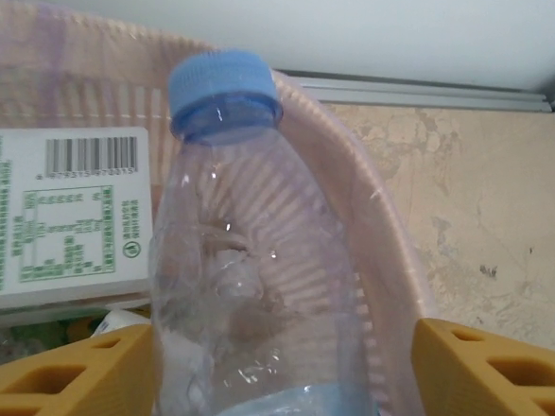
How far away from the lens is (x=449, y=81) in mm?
688

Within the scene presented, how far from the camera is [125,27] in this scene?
11.3 cm

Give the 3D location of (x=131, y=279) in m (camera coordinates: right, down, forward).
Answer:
(-0.043, 0.021, 0.109)

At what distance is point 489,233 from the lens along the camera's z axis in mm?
538

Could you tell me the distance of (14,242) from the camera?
10.4cm

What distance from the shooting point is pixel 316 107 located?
11.7 cm

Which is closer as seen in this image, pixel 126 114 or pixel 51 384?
pixel 51 384

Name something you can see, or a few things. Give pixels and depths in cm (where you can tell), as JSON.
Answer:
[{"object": "clear bottle", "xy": [255, 262]}, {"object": "blue cap", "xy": [224, 81], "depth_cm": 10.3}, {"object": "white barcode label", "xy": [67, 216], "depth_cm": 10.9}]

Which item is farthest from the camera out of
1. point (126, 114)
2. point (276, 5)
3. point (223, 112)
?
point (276, 5)

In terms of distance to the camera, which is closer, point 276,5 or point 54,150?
point 54,150

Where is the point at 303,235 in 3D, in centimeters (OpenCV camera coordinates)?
(0.8, 0.9, 11.7)

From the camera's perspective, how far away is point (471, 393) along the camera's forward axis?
0.067 meters

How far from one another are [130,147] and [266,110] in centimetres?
4.7

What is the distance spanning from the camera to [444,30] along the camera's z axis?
55.7 centimetres

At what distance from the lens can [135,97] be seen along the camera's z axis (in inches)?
4.94

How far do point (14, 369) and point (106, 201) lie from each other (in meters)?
0.053

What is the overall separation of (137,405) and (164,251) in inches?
1.70

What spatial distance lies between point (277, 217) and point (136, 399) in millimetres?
61
